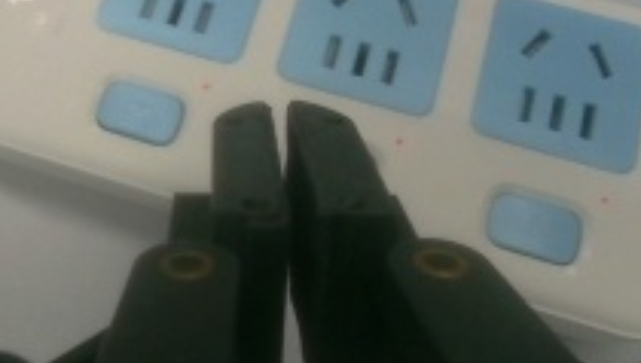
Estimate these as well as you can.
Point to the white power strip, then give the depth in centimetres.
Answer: (32, 7), 14 cm
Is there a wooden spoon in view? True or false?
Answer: false
